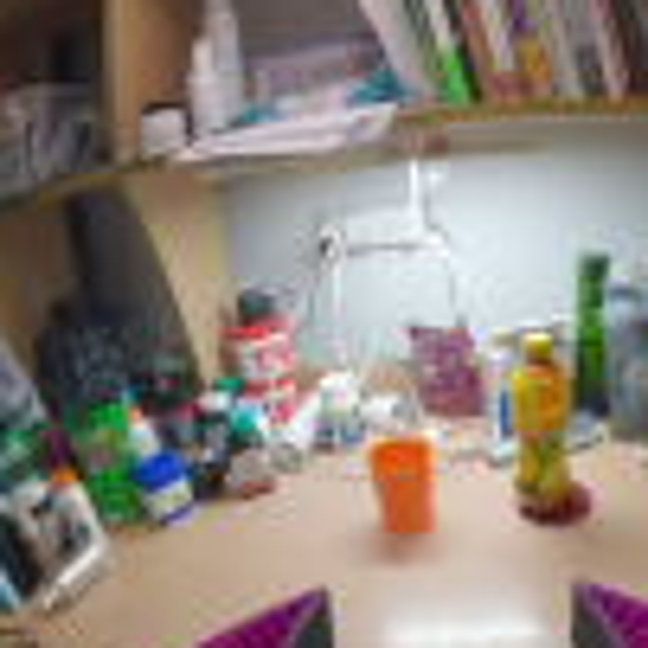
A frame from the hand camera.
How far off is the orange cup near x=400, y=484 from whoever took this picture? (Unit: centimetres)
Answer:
About 59.6 centimetres.
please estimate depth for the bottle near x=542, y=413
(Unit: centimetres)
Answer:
About 54.3 centimetres.
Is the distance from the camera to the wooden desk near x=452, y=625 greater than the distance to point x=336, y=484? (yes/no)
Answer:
No.
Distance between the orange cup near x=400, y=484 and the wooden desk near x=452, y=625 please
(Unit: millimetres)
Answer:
About 172 millimetres.
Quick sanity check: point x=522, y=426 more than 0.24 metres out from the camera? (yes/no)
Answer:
Yes.
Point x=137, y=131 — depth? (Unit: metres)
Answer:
About 0.733 metres.
